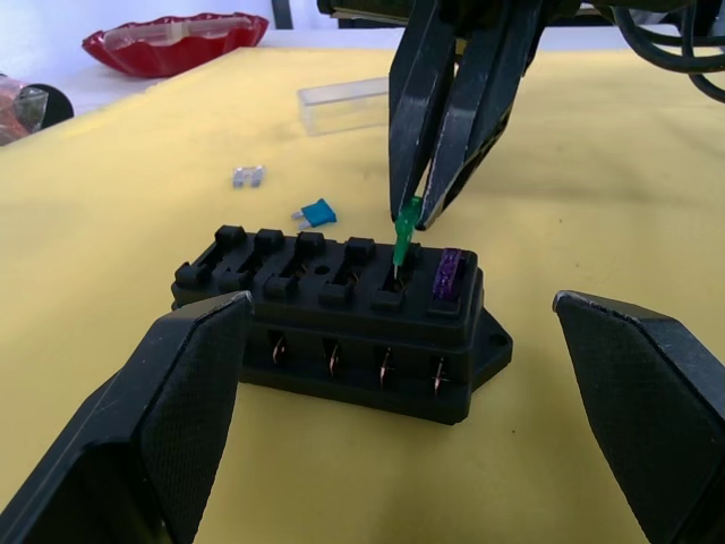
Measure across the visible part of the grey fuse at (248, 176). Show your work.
Real span ≈ 1.8 cm
Edges: (232, 176), (263, 176)
Span in the image = 263 - 232 = 31 px
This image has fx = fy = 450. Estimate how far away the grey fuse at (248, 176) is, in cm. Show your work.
Depth = focal length × real span / span in the image = 450 × 1.8 / 31 = 26.1 cm
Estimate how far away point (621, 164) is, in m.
0.238
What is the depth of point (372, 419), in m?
0.129
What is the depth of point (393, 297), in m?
0.122
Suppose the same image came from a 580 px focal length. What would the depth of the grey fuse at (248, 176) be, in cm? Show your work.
Depth = focal length × real span / span in the image = 580 × 1.8 / 31 = 33.7 cm
